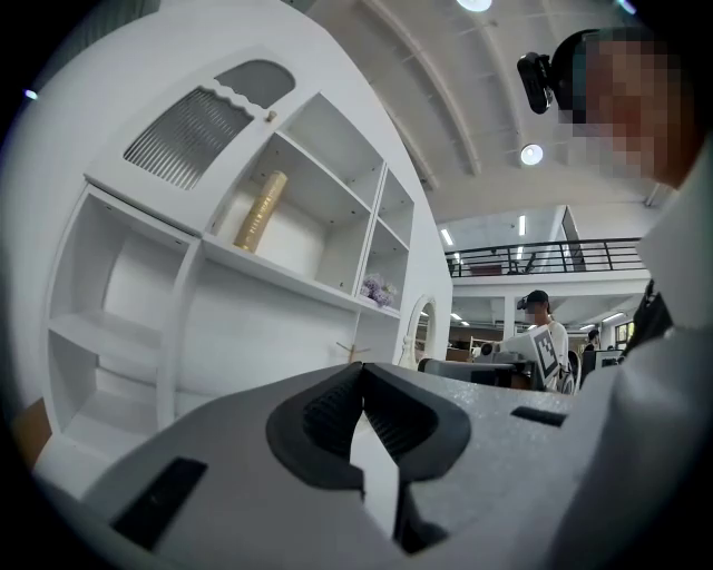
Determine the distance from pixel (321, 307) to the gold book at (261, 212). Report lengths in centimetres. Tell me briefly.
Roughly 45.2 cm in a straight line.

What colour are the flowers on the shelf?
The flowers are light purple.

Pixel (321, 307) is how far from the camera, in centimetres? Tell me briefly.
69.1 cm, roughly.

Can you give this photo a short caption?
Gripper facing a white shelving unit

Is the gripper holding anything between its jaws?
No, the gripper doesn't appear to be holding anything.

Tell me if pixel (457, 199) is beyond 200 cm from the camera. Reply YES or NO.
YES

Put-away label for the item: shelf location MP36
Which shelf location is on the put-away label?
The label gives shelf location MP36.

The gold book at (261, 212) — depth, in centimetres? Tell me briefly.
I'd estimate 32.8 cm.

